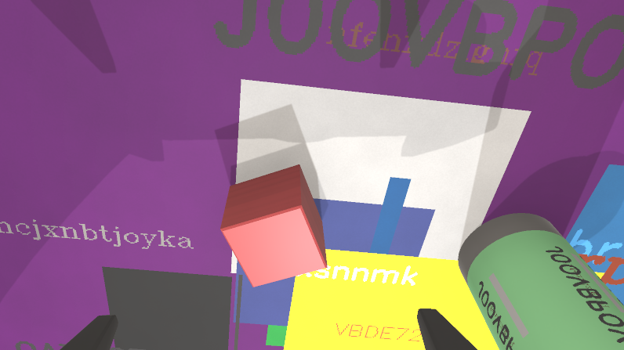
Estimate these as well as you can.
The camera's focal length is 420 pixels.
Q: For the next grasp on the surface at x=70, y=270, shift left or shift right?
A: Left.
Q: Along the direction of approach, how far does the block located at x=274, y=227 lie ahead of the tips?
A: 4.1 centimetres.
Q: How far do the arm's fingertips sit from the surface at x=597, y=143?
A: 17.7 centimetres.
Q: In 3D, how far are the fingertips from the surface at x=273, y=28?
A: 11.4 centimetres.
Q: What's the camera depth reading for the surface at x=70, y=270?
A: 24.3 centimetres.
